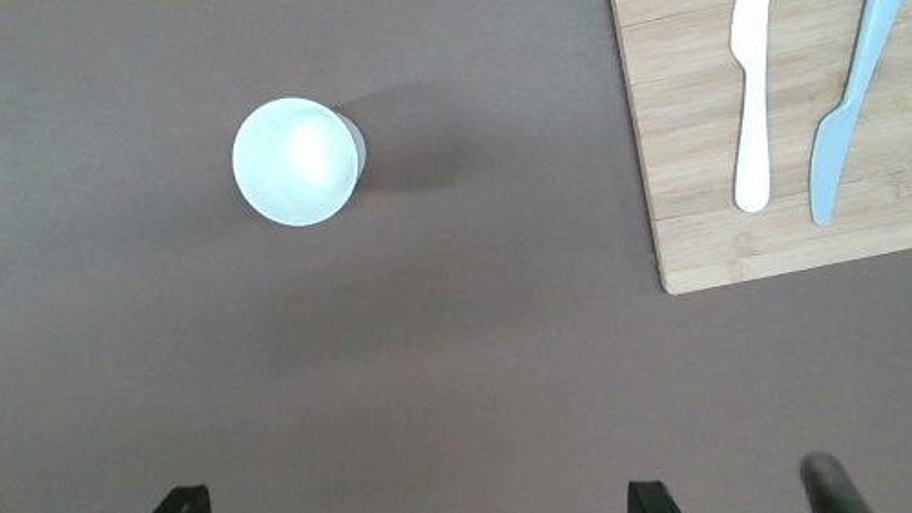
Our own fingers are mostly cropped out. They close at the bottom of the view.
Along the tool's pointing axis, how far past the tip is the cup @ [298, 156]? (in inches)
12.7 inches
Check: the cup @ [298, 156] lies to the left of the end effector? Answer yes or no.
yes
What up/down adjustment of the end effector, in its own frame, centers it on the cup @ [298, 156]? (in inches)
3.0 inches up
